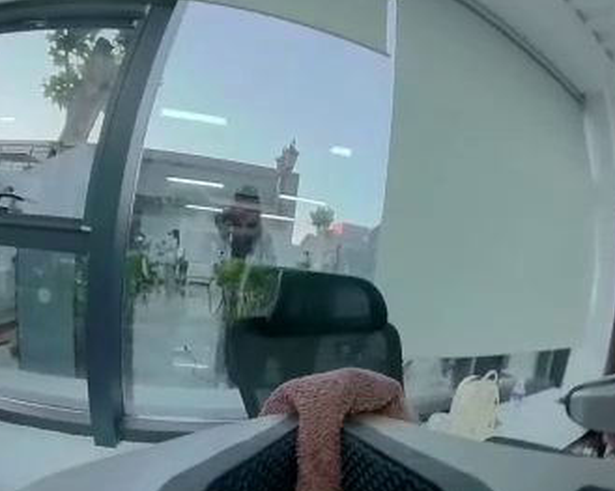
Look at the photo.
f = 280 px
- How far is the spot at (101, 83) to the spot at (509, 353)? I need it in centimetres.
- 203.1 centimetres
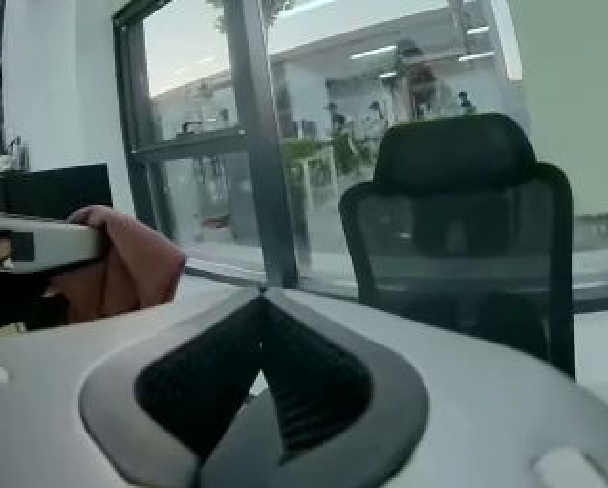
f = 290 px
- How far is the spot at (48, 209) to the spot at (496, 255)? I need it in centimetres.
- 120.1 centimetres
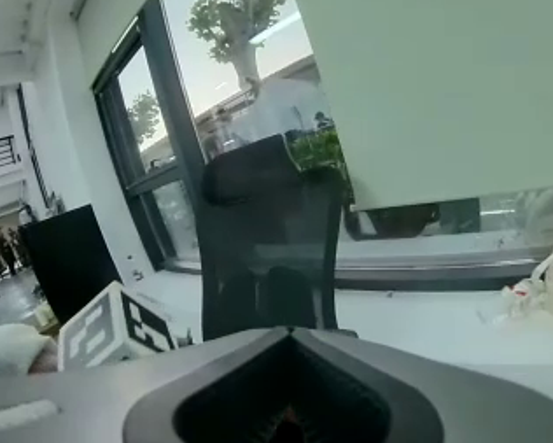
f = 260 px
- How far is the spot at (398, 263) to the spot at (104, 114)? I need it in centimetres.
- 219.5 centimetres
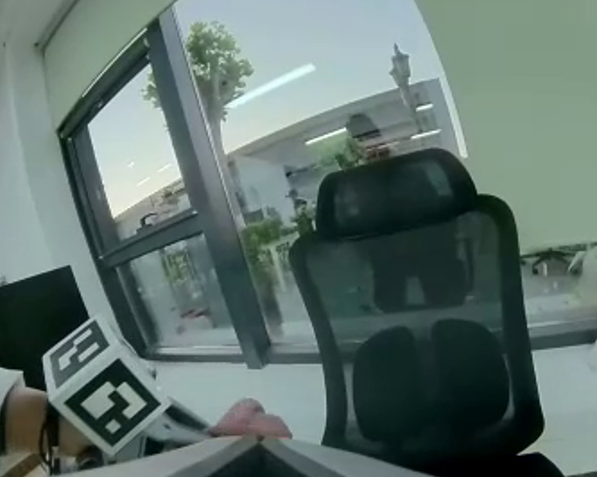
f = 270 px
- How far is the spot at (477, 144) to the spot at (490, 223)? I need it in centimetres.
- 24.3 centimetres
